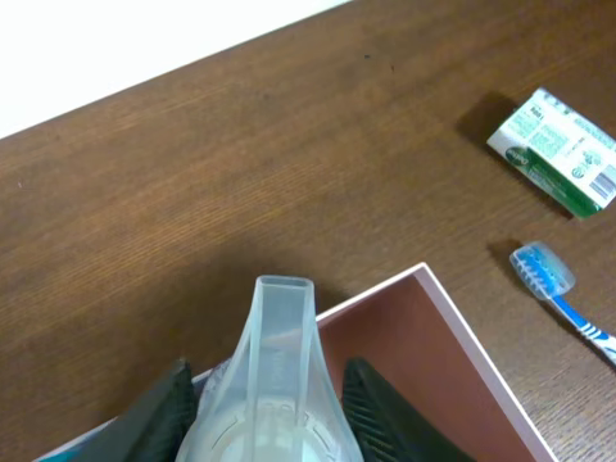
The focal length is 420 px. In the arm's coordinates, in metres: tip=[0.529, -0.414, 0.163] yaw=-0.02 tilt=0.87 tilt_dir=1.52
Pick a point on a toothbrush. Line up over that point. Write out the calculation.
Toothbrush: pixel (544, 273)
Going straight down, the gripper lands at: (268, 379)
Offset right in the image ≈ 0.183 m
Offset up in the image ≈ 0.076 m
Image right, in the arm's axes = (cos(yaw), sin(yaw)) = (cos(-0.02), sin(-0.02)) = (1.000, -0.020)
Image up, in the arm's axes = (-sin(yaw), cos(yaw)) = (0.020, 1.000)
Move = offset right × image right + offset up × image up = 0.183 × (1.000, -0.020) + 0.076 × (0.020, 1.000) = (0.185, 0.072) m
Goal = tip + move = (0.529, -0.414) + (0.185, 0.072) = (0.714, -0.342) m
Distance to move = √(0.185² + 0.072²) = 0.199 m
Lined up to begin with (within 0.02 m)? 0.199 ≥ 0.02, so no
